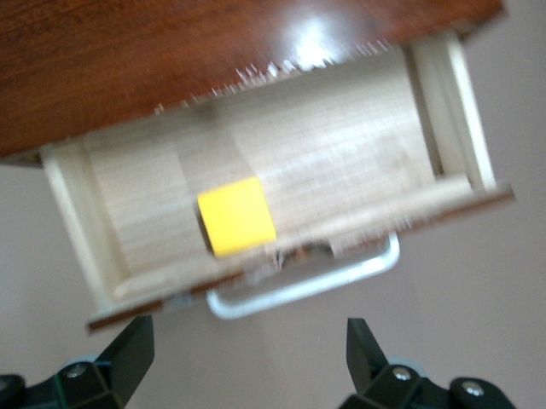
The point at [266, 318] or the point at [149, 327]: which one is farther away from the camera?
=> The point at [266, 318]
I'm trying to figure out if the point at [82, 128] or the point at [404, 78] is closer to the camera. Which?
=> The point at [82, 128]
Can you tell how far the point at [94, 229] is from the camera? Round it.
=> ~12 in
